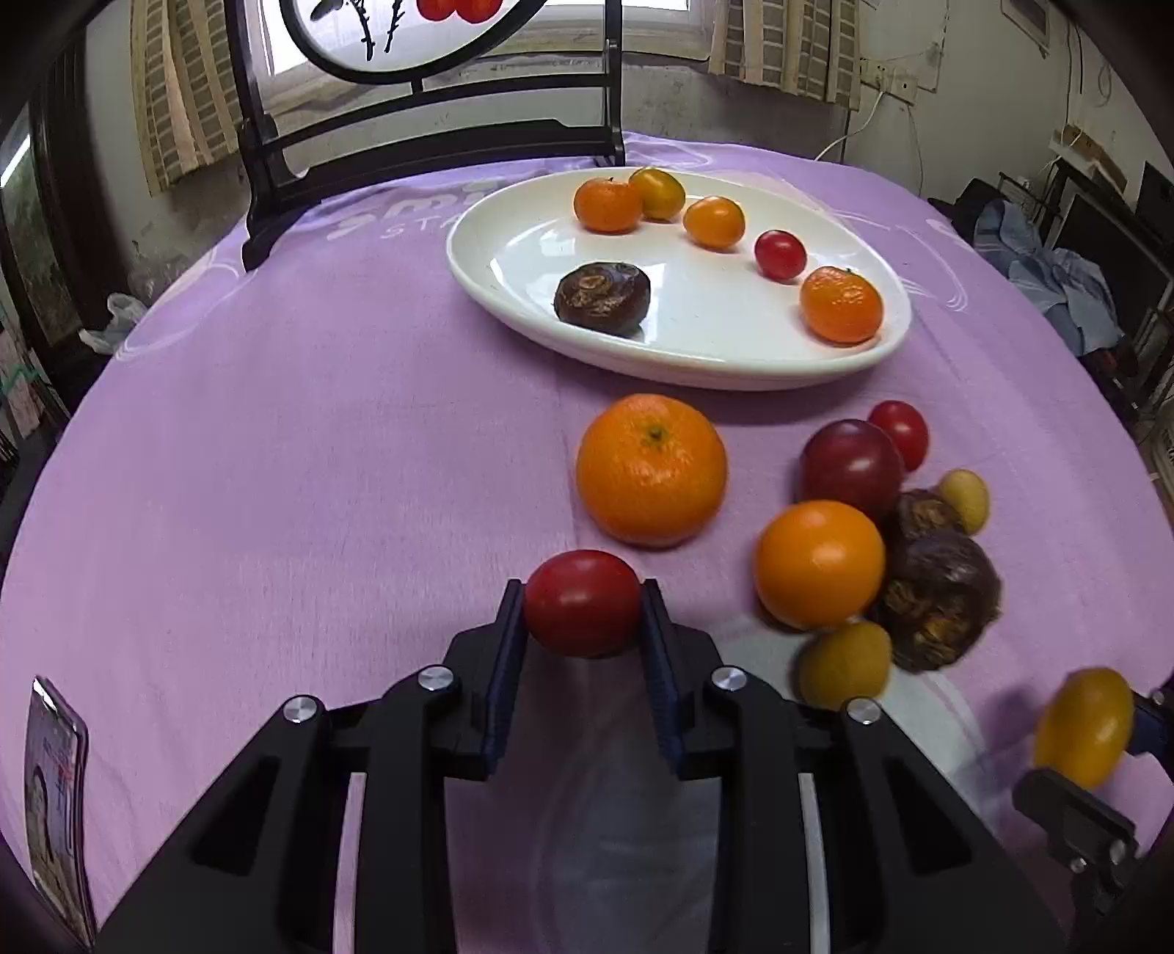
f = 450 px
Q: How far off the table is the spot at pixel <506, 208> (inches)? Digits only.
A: 0.8
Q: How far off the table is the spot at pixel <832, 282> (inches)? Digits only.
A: 1.4
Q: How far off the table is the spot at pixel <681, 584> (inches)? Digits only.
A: 0.0
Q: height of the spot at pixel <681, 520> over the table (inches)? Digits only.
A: 0.8
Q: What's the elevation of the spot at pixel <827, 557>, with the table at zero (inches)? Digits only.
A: 1.2
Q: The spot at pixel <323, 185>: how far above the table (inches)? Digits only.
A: 1.2
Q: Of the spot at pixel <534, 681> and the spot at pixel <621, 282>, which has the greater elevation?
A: spot at pixel <621, 282>
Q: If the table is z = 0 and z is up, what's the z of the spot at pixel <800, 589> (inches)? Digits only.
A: 0.9
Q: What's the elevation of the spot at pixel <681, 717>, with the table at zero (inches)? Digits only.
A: 1.7
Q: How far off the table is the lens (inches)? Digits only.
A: 5.0
